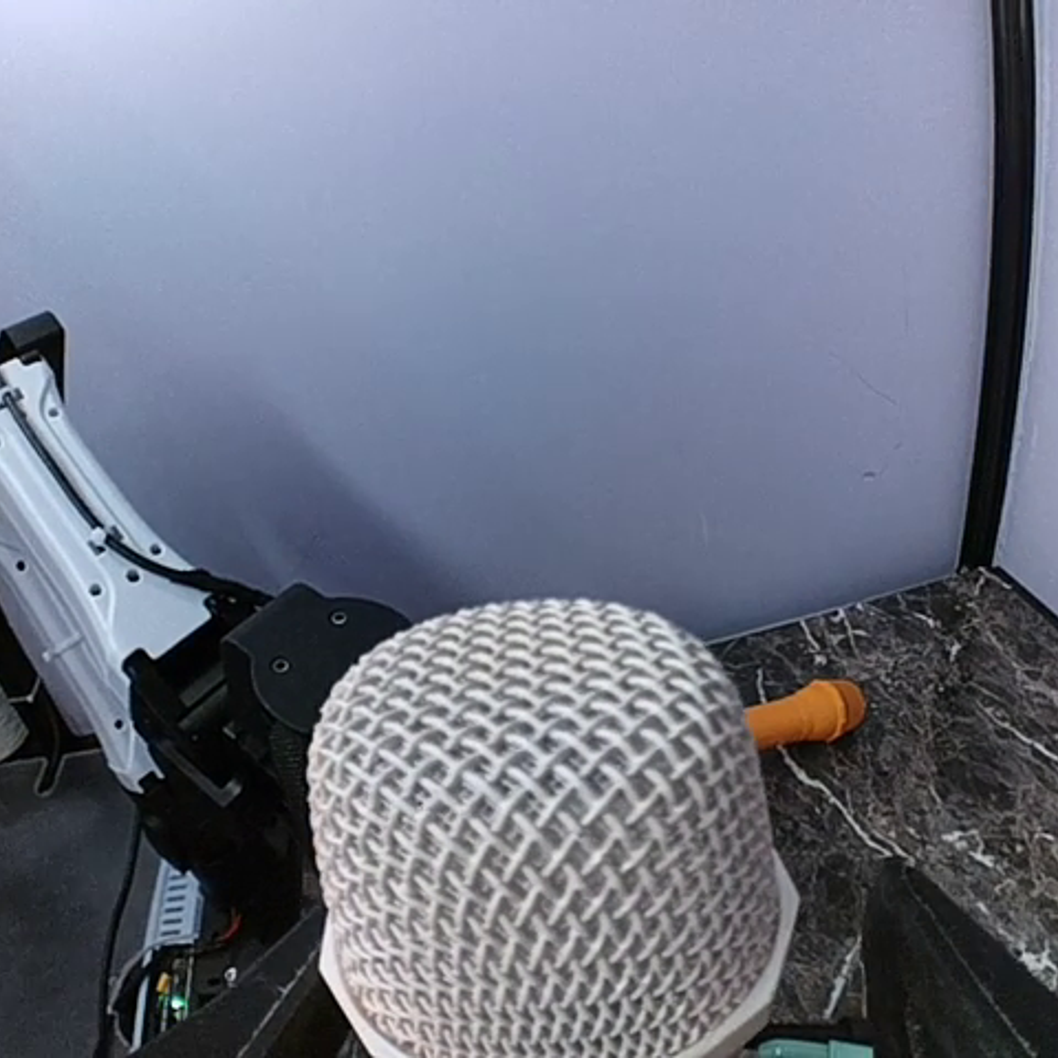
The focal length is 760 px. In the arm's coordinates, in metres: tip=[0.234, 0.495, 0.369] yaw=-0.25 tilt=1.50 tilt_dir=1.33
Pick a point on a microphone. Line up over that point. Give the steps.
Microphone: at (556, 882)
Spot straight below the gripper: (634, 914)
Offset right in the picture: about -0.004 m
Offset up in the picture: about -0.020 m (as if seen from straight overhead; perspective puts the point's pixel above the landing spot)
Picture right, in the arm's axes = (cos(yaw), sin(yaw)) = (cos(-0.25), sin(-0.25)) = (0.969, -0.247)
Picture up, in the arm's axes = (-sin(yaw), cos(yaw)) = (0.247, 0.969)
Move = offset right * picture right + offset up * picture up = -0.004 * (0.969, -0.247) + (-0.020) * (0.247, 0.969) = (-0.009, -0.018) m
New position = tip + move = (0.234, 0.495) + (-0.009, -0.018) = (0.225, 0.477) m
Distance to move = sqrt((-0.009)^2 + (-0.018)^2) = 0.02012 m
Lined up already (within 0.02 m)? 0.02012 >= 0.02, so no
